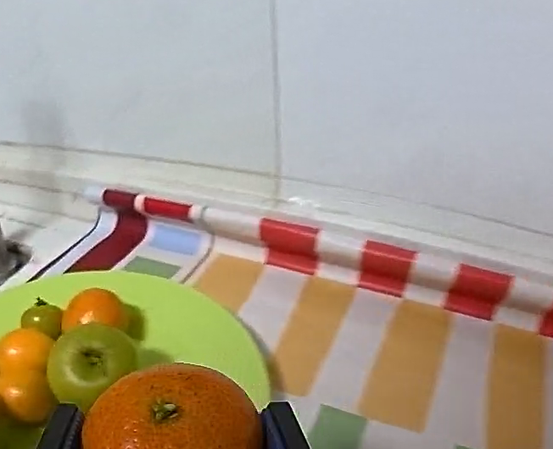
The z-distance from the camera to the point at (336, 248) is 0.352 m.
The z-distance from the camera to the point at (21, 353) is 0.256 m.
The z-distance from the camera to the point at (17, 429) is 0.235 m.
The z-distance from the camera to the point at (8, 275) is 0.398 m.
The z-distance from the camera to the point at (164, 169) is 0.408 m.
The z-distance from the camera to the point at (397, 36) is 0.298 m.
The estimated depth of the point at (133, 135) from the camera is 0.406 m.
